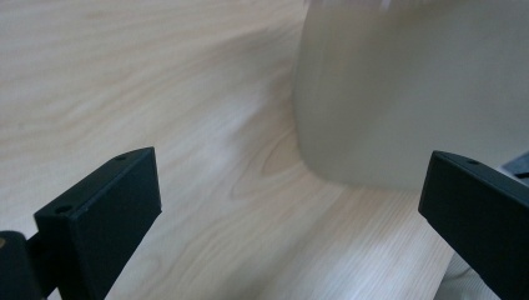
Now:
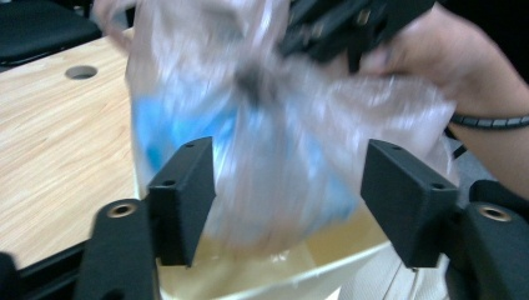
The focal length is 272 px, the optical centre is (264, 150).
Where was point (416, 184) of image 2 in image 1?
on the gripper
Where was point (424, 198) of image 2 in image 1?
on the gripper
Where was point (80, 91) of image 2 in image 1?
out of view
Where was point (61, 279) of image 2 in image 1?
on the gripper
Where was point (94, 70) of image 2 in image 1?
out of view
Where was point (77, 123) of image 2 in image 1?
out of view
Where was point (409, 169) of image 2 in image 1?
on the gripper
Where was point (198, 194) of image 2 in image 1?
on the gripper
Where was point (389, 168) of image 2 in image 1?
on the gripper
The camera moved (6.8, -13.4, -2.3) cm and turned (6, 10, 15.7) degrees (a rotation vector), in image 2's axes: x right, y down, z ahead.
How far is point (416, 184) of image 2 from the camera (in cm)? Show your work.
In image 1: it moves with the camera, so can't triangulate
Depth by eye: about 7.6 cm
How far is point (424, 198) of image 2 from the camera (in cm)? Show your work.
In image 1: it moves with the camera, so can't triangulate
Depth by eye: about 7.2 cm
